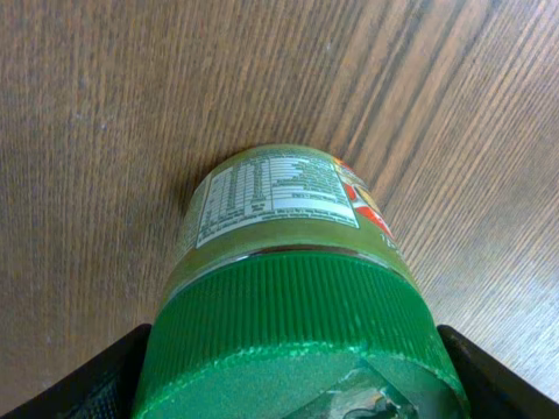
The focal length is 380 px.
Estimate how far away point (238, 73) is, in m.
0.12
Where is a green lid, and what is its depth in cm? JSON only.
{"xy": [295, 336], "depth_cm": 6.1}
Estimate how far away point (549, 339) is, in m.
0.19
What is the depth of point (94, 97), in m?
0.12
